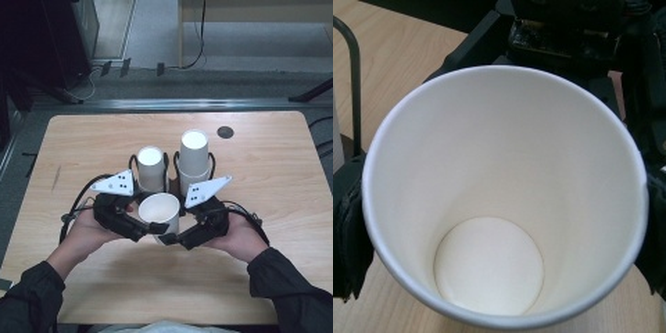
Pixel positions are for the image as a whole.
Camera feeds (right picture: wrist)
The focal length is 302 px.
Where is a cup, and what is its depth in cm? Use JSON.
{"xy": [494, 208], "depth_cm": 15.1}
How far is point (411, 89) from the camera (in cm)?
36.9
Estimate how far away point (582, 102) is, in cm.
9.0
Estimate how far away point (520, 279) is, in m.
0.13
